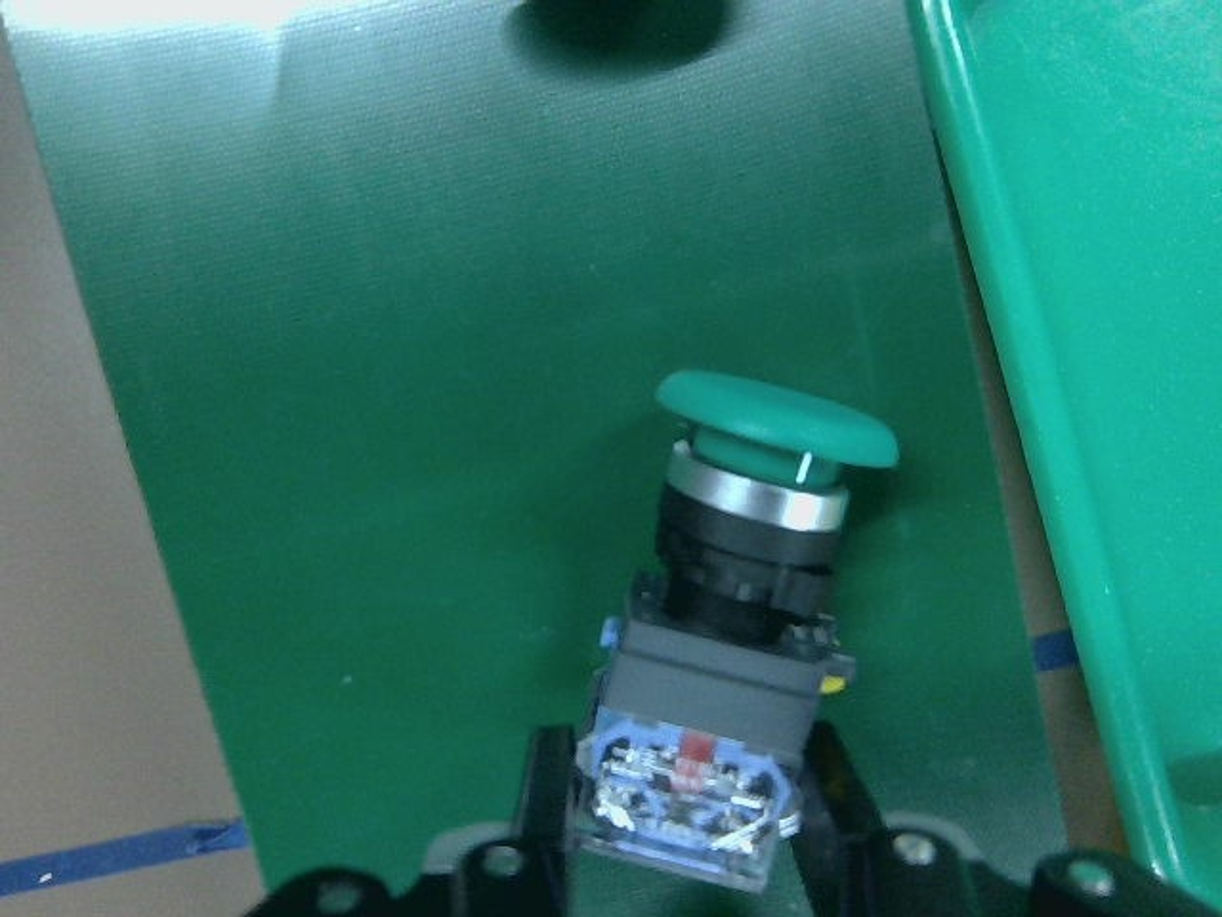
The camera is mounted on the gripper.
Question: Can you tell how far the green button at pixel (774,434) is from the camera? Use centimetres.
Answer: That's 12.7 centimetres.

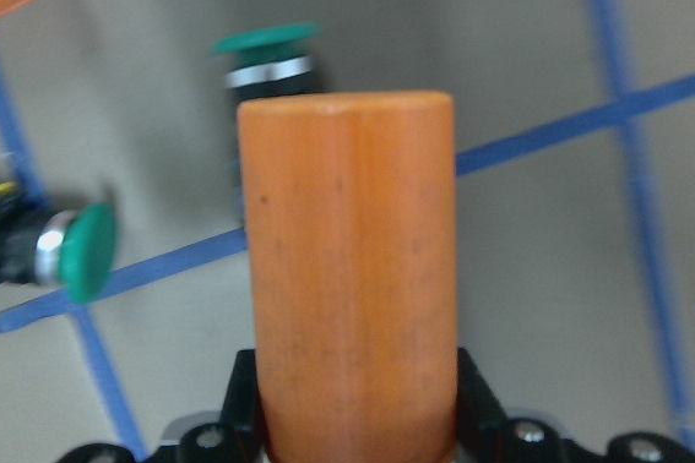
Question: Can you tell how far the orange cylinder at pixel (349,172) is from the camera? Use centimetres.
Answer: That's 10.4 centimetres.

